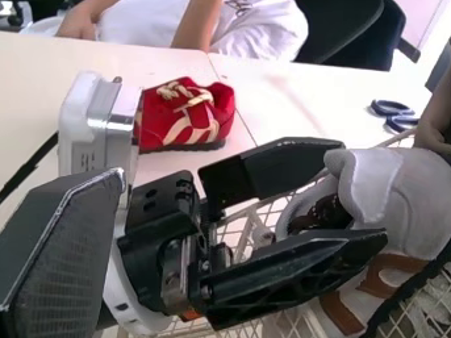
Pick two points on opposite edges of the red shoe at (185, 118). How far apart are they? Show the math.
Real span: about 7.8 cm
Opposite edges: (184, 78), (186, 149)
Span in the image = sqrt((186 - 184)^2 + (149 - 78)^2) = 71 px
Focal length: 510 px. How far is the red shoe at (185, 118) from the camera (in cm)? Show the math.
Distance from the camera = focal length * real span / span in the image = 510 * 7.8 / 71 = 56.0 cm
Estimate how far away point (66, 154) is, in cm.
19.1
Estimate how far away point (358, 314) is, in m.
0.250
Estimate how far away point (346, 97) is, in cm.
81.4
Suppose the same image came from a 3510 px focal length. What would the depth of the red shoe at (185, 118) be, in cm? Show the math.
Distance from the camera = focal length * real span / span in the image = 3510 * 7.8 / 71 = 385.6 cm
